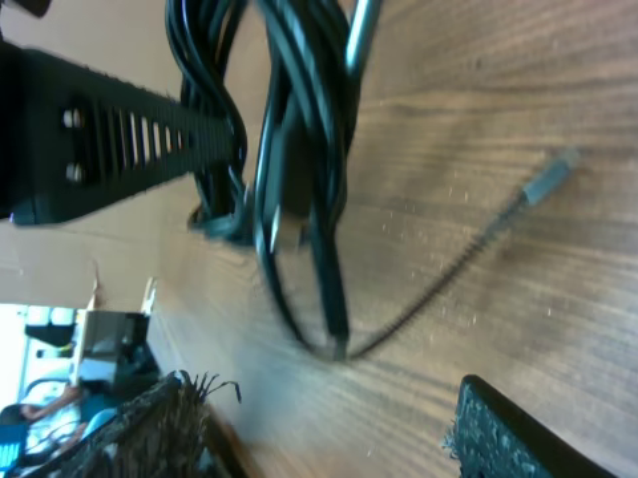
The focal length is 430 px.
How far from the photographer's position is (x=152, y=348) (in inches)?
33.96

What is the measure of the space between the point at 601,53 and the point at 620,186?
0.209 ft

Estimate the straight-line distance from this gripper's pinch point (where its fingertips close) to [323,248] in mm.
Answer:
40

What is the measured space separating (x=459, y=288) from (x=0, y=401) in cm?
387.6

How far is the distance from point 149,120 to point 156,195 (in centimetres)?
77.4

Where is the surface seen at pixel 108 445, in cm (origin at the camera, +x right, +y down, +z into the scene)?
(-3.0, 3.0, 6.2)

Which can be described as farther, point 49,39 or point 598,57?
point 49,39

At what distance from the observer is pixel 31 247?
80.2 centimetres

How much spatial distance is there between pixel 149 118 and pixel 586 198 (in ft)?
0.626

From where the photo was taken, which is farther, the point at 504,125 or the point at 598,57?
the point at 504,125

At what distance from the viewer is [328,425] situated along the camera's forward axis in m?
0.329

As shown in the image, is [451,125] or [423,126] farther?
[423,126]

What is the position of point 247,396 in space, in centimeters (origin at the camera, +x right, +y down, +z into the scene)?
(-7.5, 16.7, 45.9)

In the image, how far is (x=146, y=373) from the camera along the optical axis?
338.7 cm

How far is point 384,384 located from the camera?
0.283m

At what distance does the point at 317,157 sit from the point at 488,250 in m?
0.150

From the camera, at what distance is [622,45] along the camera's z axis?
18.2cm

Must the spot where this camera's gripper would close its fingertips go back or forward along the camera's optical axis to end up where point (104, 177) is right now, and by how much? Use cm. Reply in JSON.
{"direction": "forward", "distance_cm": 7.8}

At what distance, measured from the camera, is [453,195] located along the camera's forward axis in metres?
0.253

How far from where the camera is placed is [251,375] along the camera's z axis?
456 millimetres

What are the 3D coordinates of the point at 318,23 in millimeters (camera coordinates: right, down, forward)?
(0, -54, 107)

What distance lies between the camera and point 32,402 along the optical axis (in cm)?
312.6

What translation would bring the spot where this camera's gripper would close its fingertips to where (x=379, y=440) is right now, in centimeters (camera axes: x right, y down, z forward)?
(3.6, 9.7, 18.5)

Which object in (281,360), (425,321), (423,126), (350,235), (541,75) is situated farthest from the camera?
(281,360)

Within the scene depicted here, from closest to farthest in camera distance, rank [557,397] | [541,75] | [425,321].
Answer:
1. [557,397]
2. [541,75]
3. [425,321]

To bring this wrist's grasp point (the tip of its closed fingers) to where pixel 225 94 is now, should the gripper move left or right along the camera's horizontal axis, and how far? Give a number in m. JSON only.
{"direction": "left", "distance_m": 0.043}
